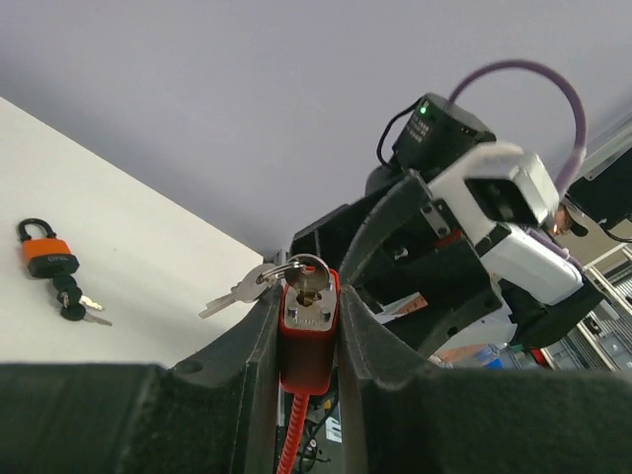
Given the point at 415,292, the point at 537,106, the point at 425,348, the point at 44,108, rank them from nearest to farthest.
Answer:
the point at 425,348
the point at 415,292
the point at 44,108
the point at 537,106

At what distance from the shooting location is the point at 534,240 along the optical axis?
17.05 inches

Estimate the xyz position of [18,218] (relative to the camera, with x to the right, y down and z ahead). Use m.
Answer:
(-0.354, -0.027, 0.448)

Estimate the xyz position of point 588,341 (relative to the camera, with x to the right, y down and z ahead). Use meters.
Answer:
(2.108, 0.776, 2.965)

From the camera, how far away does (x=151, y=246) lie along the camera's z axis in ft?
1.868

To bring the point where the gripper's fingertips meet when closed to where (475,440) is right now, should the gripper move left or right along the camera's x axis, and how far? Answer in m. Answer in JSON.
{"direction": "right", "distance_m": 0.017}

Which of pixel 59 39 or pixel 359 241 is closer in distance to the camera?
pixel 359 241

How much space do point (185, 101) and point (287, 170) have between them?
0.683 feet

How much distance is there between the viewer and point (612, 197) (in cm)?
77.1

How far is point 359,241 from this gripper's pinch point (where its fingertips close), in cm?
9.2

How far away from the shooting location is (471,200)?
0.862ft

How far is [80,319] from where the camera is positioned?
0.419m

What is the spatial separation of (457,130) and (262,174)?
0.478 metres

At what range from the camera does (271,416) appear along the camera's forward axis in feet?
0.363

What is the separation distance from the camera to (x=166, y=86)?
609mm

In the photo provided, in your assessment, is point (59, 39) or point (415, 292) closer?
point (415, 292)

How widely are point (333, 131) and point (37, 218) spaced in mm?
454

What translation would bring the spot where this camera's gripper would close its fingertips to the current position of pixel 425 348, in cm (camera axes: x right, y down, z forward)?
(7.7, 5.4, 11.4)

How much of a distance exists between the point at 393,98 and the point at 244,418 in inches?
25.47

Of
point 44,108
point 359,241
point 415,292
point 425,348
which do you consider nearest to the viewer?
point 359,241

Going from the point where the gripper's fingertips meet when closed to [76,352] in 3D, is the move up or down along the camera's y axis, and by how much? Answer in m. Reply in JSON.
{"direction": "down", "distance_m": 0.096}

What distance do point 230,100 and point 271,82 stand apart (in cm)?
7.4

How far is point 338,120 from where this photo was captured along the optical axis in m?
0.659

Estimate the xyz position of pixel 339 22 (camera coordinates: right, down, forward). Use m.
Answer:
(0.031, -0.325, 0.565)

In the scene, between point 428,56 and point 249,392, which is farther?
point 428,56

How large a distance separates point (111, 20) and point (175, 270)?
37.3cm

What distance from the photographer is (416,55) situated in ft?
1.960
